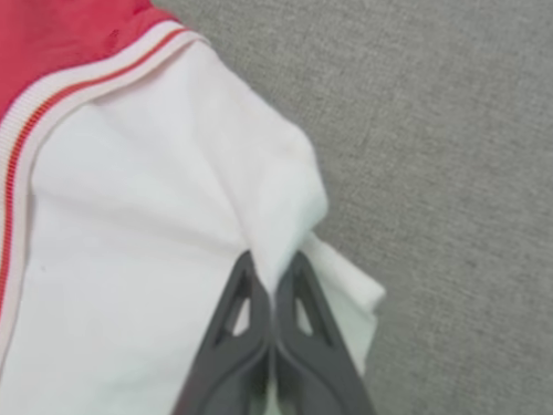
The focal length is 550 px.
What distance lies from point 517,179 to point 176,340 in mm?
127

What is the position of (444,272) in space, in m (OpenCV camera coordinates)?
(0.053, 0.021, 0.172)

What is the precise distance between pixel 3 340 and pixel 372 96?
0.142 meters

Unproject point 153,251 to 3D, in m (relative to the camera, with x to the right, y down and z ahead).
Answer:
(-0.032, 0.011, 0.140)

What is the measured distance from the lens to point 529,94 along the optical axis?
200mm

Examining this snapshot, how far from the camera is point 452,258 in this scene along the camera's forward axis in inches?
6.84

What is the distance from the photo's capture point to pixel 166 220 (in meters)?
0.138

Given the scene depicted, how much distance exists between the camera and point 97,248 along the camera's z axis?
0.147 m

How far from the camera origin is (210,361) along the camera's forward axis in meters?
0.076

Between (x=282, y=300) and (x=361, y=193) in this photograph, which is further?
(x=361, y=193)

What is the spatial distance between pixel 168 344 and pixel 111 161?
0.172 feet

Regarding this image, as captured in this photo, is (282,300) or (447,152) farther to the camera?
(447,152)

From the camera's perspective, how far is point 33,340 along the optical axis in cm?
14.6

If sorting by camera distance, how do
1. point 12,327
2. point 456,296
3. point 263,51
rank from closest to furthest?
1. point 12,327
2. point 456,296
3. point 263,51

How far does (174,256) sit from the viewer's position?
5.43 inches

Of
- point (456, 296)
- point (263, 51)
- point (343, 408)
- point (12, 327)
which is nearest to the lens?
point (343, 408)

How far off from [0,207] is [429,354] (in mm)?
136

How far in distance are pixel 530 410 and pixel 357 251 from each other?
2.74 inches

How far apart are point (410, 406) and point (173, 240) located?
0.085 metres

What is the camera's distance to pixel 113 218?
0.477 ft

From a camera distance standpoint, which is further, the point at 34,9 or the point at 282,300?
the point at 34,9

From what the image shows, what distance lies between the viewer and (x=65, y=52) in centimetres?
17.4

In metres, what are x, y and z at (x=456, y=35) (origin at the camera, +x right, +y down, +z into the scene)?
(0.068, -0.065, 0.208)
